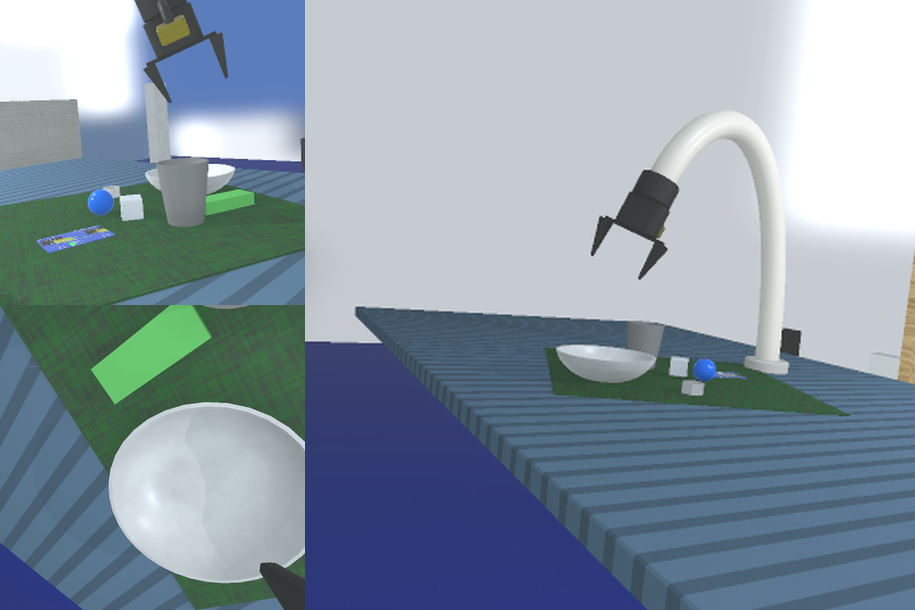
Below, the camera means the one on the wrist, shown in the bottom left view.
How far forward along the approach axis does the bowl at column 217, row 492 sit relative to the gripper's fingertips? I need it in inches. 7 in from the fingertips.
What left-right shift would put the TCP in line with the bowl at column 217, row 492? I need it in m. About 0.09 m right.
